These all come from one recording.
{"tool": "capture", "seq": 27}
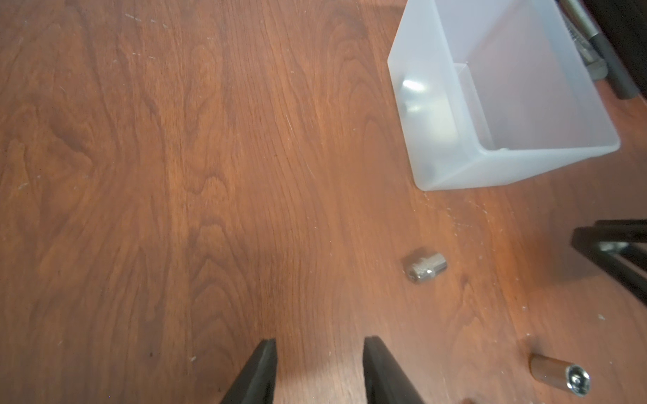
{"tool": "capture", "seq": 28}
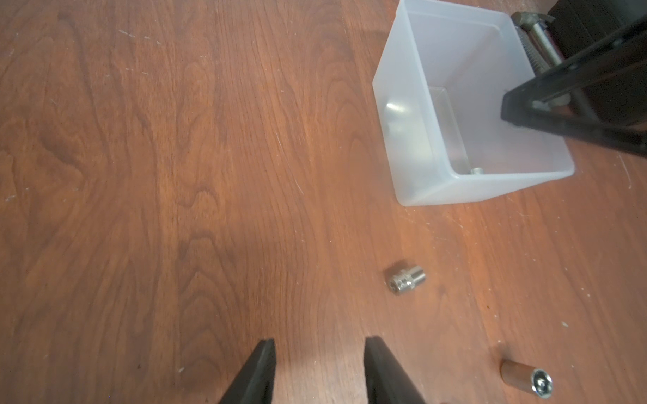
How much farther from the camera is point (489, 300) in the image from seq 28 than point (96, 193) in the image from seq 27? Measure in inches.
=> 2.0
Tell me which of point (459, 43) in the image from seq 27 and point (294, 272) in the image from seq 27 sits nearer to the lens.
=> point (294, 272) in the image from seq 27
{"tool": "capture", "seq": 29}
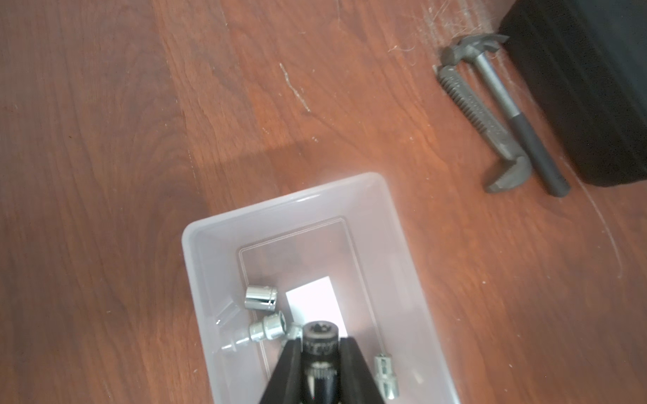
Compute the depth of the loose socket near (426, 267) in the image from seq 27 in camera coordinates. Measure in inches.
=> 6.7
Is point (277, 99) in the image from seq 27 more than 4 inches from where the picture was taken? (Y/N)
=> Y
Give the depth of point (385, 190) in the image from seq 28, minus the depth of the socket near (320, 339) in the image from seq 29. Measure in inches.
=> 5.3
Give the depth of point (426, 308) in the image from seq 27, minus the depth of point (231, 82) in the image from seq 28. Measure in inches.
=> -1.5
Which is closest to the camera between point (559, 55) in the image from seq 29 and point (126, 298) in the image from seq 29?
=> point (126, 298) in the image from seq 29
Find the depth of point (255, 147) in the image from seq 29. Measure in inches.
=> 8.3
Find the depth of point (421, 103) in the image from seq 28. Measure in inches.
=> 6.5
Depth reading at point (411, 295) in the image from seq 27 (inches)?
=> 6.9
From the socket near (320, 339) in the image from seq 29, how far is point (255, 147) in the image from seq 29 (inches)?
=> 6.6
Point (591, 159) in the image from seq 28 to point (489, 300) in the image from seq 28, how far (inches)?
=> 9.3
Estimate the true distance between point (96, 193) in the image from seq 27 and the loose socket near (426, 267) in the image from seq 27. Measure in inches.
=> 9.1
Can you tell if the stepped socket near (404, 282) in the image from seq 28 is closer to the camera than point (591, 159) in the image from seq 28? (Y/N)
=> Y
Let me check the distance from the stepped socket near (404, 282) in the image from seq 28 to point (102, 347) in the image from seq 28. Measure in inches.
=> 7.8
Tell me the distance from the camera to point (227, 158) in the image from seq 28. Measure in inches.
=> 7.5
